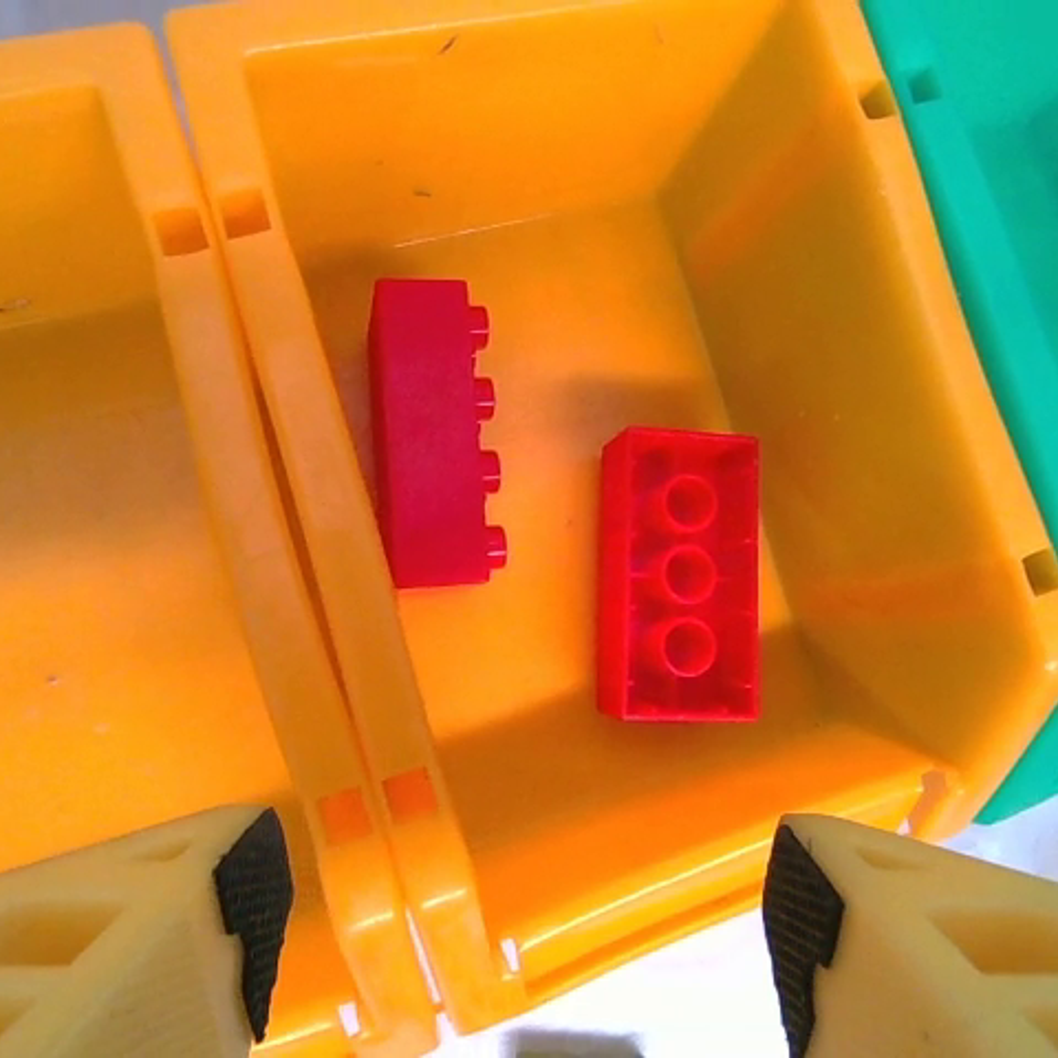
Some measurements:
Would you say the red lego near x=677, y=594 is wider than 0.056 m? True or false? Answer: False.
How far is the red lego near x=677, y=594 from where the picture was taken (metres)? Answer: 0.195 m.
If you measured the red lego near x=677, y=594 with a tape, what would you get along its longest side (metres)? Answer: 0.064 m.
